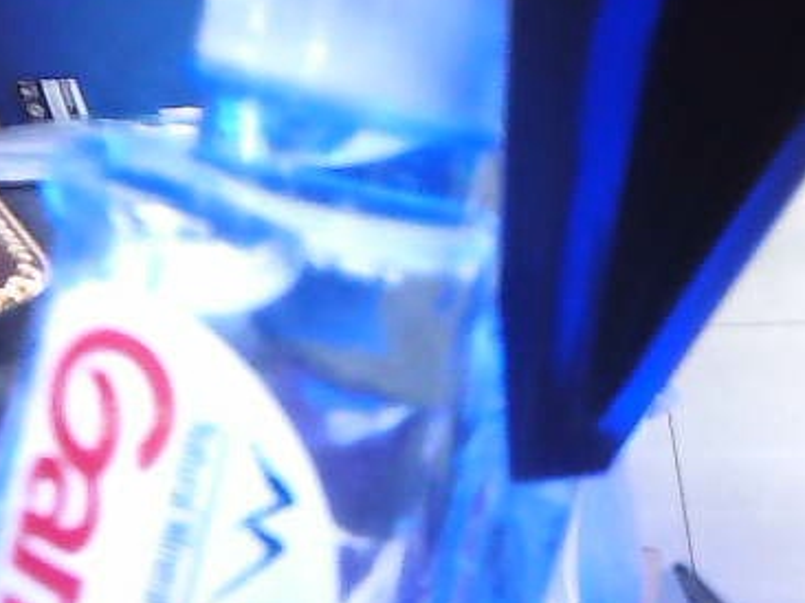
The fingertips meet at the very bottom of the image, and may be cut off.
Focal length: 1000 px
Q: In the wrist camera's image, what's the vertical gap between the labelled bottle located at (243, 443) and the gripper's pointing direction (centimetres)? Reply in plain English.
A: That's 2.9 cm up, gripper frame.
